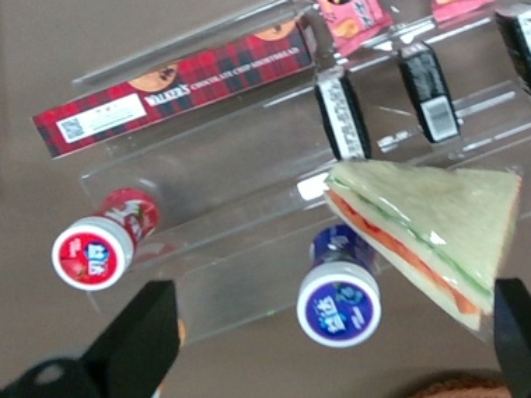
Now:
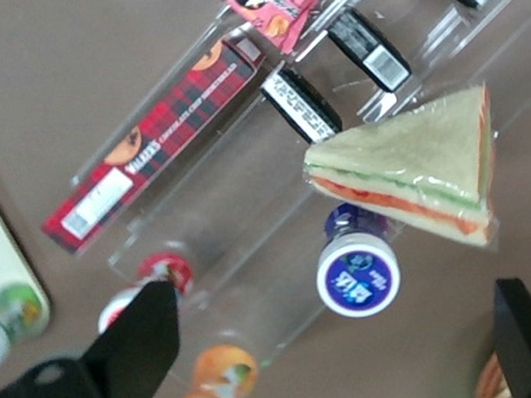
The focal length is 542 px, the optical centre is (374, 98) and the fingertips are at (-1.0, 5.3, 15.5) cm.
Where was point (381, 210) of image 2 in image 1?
[383, 251]
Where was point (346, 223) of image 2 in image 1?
[341, 247]
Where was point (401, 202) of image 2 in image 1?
[408, 253]
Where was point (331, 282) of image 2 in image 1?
[313, 302]
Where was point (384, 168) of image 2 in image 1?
[409, 217]
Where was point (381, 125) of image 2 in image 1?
[418, 173]
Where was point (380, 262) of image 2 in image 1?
[367, 303]
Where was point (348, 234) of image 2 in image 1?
[345, 262]
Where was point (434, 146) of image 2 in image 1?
[463, 216]
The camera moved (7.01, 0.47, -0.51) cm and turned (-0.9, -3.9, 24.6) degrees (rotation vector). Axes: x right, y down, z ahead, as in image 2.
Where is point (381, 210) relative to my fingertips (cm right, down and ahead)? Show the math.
In image 1: (383, 251)
Lens distortion: small
With the camera's turn undone = (383, 251) rotated by (0.9, 3.9, -24.6) degrees = (480, 218)
Disparity in x = 480 - 381 = 99 px
Pixels from centre = 480 - 374 = 106 px
Depth = (focal length · move right - pixels from centre · move ahead) / disparity = (542 · 7.01 - 106 · (-0.51)) / 99 = (3799.42 - (-54.06)) / 99 = 3853.48 / 99 = 38.9 cm
Right of the camera = (x - centre x) · depth / focal length = (381 - 374) · 38.9 / 542 = 0.5 cm
Down from the camera = (y - centre y) · depth / focal length = (210 - 98) · 38.9 / 542 = 8.0 cm
Offset = (right, down, depth) - fingertips = (0.5, 8.0, 38.9) - (-1.0, 5.3, 15.5) = (1.5, 2.7, 23.4) cm
Between the fingers? no
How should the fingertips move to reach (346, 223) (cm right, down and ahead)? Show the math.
In image 1: (341, 247)
Lens distortion: small
With the camera's turn undone = (341, 247) rotated by (0.9, 3.9, -24.6) degrees = (440, 231)
Disparity in x = 440 - 346 = 94 px
Pixels from centre = 440 - 374 = 66 px
Depth = (focal length · move right - pixels from centre · move ahead) / disparity = (542 · 7.01 - 66 · (-0.51)) / 94 = (3799.42 - (-33.66)) / 94 = 3833.08 / 94 = 40.8 cm
Right of the camera = (x - centre x) · depth / focal length = (346 - 374) · 40.8 / 542 = -2.1 cm
Down from the camera = (y - centre y) · depth / focal length = (223 - 98) · 40.8 / 542 = 9.4 cm
Offset = (right, down, depth) - fingertips = (-2.1, 9.4, 40.8) - (-1.0, 5.3, 15.5) = (-1.1, 4.1, 25.3) cm
Between the fingers? no
